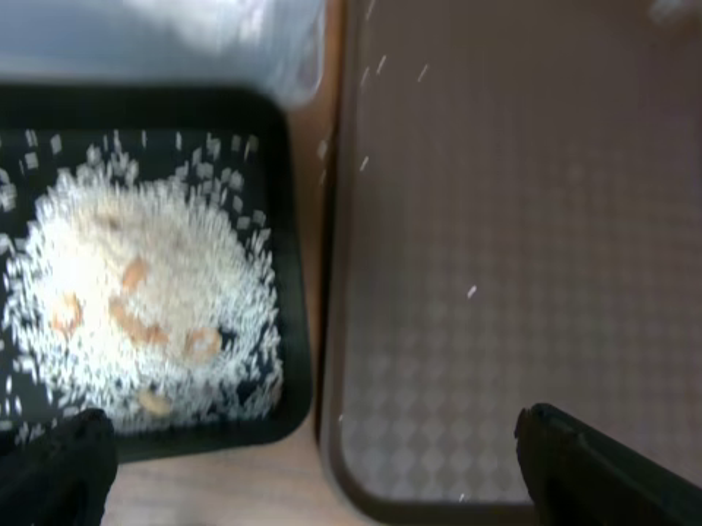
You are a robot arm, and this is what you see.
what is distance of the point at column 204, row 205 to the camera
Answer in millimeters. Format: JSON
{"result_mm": 269}
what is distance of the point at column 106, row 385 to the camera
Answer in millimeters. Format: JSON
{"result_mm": 236}
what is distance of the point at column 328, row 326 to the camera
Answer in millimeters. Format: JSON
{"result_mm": 273}
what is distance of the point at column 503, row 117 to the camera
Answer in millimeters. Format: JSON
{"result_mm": 340}
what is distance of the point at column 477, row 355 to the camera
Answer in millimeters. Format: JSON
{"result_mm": 299}
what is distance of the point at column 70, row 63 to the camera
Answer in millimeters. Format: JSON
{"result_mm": 248}
